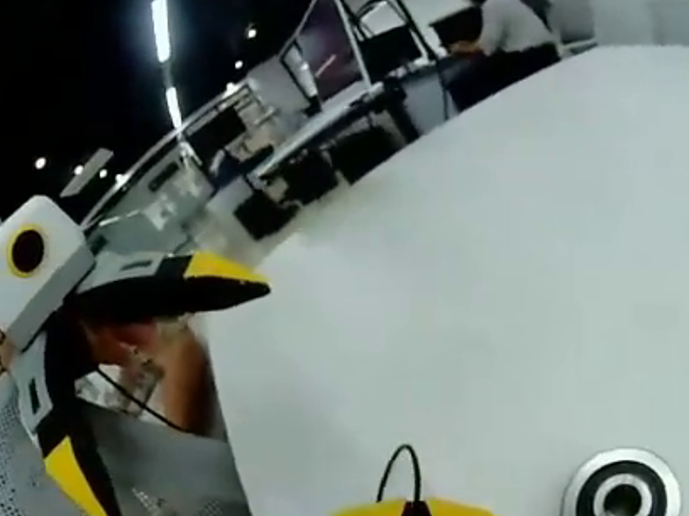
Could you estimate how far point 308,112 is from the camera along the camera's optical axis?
496.5cm

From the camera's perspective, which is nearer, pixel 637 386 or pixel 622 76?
pixel 637 386

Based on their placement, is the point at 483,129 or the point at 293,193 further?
the point at 293,193

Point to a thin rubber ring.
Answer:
(398, 462)

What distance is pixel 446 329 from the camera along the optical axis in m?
0.200

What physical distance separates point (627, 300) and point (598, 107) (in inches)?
14.01

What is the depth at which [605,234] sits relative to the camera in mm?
182

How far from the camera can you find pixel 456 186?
13.87 inches

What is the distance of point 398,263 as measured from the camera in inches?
11.44

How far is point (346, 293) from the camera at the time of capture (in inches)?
11.82

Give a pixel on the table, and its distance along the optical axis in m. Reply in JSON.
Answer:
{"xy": [632, 230], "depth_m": 0.170}

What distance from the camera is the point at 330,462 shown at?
0.169 m

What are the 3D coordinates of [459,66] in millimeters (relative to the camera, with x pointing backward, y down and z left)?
(-1680, -1067, -555)

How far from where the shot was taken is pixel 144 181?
461.7 centimetres

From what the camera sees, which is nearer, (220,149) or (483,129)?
(483,129)

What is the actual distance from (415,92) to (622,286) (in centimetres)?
204.8

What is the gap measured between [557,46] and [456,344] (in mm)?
2076

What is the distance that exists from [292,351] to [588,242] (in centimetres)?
23.1

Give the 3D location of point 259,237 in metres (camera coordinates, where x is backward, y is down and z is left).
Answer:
(-3.832, -0.238, 0.923)
